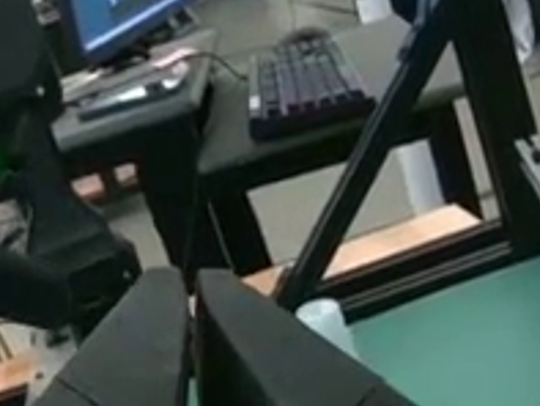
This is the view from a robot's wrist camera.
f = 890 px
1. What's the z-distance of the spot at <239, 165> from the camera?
Approx. 43.6 in
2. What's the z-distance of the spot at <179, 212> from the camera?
Approx. 45.7 in
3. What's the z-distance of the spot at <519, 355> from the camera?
Approx. 25.9 in
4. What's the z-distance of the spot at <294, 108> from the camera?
Approx. 43.6 in
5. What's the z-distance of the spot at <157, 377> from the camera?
Approx. 3.0 in
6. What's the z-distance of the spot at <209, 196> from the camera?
Approx. 44.8 in
